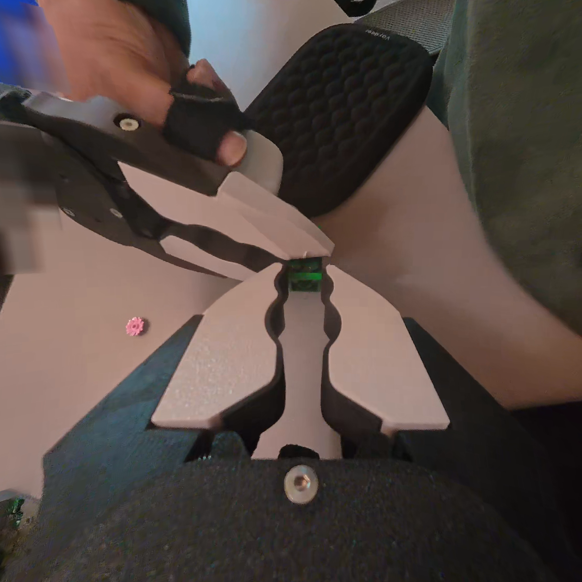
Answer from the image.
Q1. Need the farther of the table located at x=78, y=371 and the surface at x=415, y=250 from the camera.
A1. The more distant is the table located at x=78, y=371.

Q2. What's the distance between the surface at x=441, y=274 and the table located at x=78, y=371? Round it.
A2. ~29 cm

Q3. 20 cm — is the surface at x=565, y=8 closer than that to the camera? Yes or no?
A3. yes

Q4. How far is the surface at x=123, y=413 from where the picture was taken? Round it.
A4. Estimated at 7 cm.

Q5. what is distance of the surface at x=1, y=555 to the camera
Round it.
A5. Approximately 21 cm.

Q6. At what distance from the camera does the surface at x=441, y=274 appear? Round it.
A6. The depth is 19 cm.

